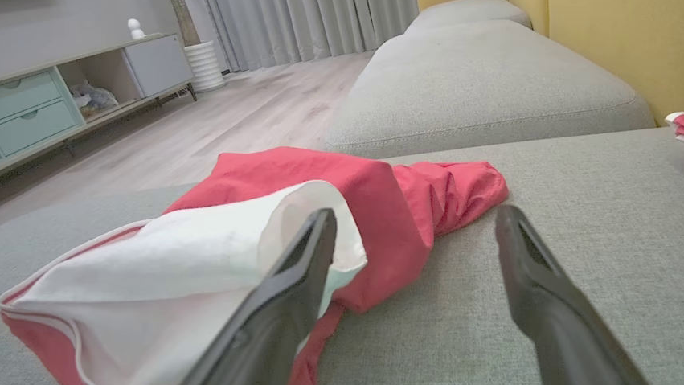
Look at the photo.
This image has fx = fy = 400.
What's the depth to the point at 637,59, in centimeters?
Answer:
around 62.4 centimeters
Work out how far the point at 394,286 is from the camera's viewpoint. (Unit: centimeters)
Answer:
around 22.0 centimeters
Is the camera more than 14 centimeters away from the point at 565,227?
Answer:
yes
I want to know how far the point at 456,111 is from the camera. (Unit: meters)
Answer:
around 0.624 meters
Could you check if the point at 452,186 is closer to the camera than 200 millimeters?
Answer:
no
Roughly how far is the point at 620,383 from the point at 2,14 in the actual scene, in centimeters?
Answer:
around 307.2 centimeters
